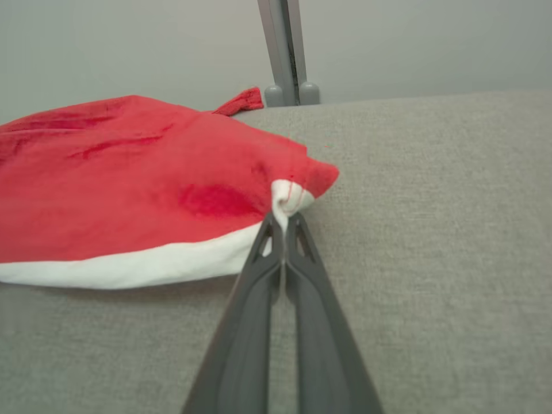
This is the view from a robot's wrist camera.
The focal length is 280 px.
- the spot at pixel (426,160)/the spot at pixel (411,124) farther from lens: the spot at pixel (411,124)
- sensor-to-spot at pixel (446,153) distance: 0.189 metres
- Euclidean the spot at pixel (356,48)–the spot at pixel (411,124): 0.314 metres
